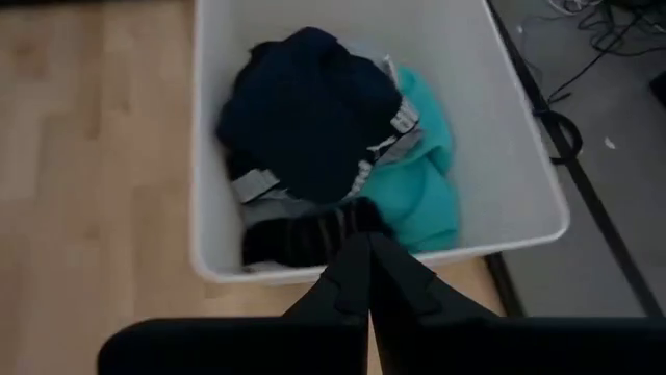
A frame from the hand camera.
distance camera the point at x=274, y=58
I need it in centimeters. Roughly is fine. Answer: 33 centimeters
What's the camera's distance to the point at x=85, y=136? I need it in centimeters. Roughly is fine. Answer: 50 centimeters
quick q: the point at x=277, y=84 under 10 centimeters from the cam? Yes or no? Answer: No
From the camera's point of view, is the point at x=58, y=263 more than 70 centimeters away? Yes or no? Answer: No
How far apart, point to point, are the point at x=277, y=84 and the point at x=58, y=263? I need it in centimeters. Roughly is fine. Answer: 38 centimeters
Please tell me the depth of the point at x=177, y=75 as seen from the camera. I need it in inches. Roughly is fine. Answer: 22 inches
